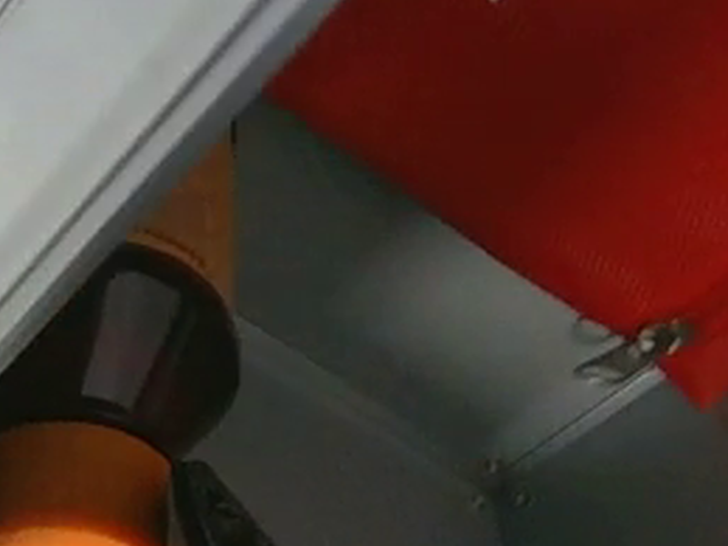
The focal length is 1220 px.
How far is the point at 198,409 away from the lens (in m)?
0.145

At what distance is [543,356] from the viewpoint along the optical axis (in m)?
0.275

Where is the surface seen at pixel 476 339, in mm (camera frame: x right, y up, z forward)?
(22, -14, 270)

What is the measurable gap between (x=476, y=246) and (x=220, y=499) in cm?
13.3

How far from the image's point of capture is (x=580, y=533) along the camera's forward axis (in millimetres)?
273

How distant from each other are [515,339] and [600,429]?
3.0 cm

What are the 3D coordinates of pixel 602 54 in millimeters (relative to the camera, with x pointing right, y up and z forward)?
(38, 36, 223)

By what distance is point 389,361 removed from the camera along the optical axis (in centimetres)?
27.2

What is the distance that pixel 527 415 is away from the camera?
28.4cm

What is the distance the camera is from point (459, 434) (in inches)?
11.30

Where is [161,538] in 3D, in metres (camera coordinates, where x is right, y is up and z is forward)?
(-0.022, -0.029, 0.131)

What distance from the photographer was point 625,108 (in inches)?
9.04

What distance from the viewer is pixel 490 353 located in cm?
27.3

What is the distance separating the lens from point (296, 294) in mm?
256
